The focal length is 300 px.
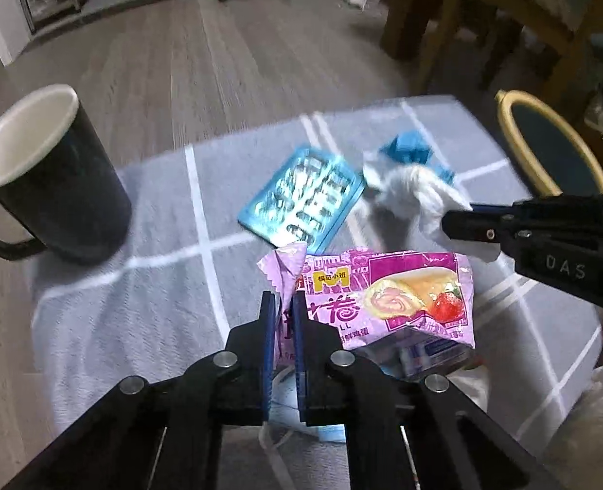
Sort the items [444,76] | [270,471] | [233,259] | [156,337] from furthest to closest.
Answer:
[444,76] → [233,259] → [156,337] → [270,471]

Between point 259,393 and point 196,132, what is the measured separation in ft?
1.986

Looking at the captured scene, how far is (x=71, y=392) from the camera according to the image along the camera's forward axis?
14.2cm

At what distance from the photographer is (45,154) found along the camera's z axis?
0.104 meters

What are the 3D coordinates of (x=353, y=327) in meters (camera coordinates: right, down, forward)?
(0.022, 0.035, 0.123)

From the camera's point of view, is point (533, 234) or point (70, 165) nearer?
point (533, 234)

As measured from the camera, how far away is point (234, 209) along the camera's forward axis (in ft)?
0.747

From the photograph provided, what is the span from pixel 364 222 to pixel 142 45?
1014 millimetres

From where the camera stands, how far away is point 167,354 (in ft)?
0.565

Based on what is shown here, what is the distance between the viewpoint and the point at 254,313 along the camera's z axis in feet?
0.643

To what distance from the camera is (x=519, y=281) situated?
0.229 meters

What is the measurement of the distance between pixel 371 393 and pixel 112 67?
1.035m

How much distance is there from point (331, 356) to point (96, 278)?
19.3 centimetres

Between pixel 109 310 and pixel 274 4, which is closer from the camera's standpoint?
pixel 109 310

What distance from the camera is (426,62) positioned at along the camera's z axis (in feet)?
2.097

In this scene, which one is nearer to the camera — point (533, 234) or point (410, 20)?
point (533, 234)

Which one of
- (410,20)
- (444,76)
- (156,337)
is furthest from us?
(444,76)

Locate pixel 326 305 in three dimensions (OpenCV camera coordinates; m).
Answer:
(0.011, 0.027, 0.130)

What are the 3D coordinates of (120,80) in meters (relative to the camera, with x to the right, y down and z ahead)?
(-0.510, -0.465, 0.642)

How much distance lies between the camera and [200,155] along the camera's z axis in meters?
0.244

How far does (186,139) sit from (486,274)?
1.862 ft

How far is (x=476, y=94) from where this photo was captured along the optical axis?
80.0 cm

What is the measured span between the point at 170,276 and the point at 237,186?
90mm
